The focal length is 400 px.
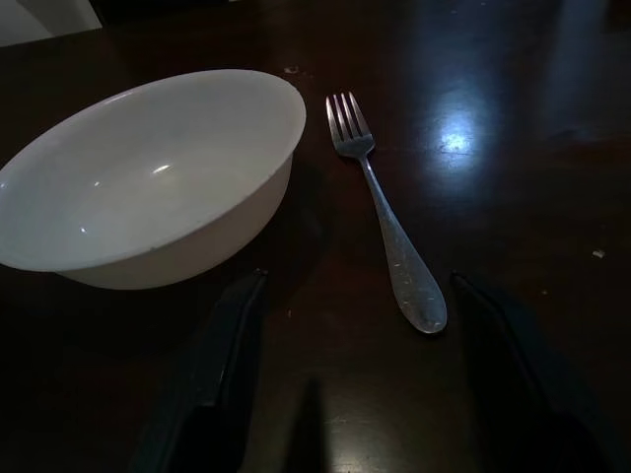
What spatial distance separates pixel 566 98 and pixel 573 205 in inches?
4.01

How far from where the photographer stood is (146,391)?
0.152 meters

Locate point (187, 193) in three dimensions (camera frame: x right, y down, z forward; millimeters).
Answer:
(-74, -22, 232)

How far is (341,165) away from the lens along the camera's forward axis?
232 millimetres

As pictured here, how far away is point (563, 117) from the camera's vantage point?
229mm

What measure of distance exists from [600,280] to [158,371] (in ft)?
0.574

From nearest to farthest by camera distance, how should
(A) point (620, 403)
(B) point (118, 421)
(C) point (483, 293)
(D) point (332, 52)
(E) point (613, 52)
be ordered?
(C) point (483, 293) < (A) point (620, 403) < (B) point (118, 421) < (E) point (613, 52) < (D) point (332, 52)

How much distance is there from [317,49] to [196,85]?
181 mm

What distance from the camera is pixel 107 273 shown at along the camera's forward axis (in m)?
0.136

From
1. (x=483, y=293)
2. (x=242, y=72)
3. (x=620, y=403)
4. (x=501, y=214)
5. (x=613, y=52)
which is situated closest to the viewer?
(x=483, y=293)

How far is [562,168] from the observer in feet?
0.651

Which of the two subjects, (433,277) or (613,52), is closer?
(433,277)

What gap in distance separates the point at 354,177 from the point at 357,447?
0.138 metres

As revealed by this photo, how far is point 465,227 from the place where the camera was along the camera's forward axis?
7.14 inches

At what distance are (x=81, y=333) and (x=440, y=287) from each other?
0.159 metres

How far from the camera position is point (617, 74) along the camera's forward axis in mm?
252

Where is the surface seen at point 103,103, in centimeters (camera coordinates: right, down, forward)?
(-12.1, -7.3, 22.7)

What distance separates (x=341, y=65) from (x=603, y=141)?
0.206m

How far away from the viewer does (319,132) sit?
0.261 metres

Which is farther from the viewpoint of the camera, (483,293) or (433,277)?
(433,277)

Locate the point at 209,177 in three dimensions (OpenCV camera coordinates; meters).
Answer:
(-0.063, -0.032, 0.237)

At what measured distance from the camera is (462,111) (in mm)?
252

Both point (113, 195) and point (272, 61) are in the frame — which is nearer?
point (113, 195)
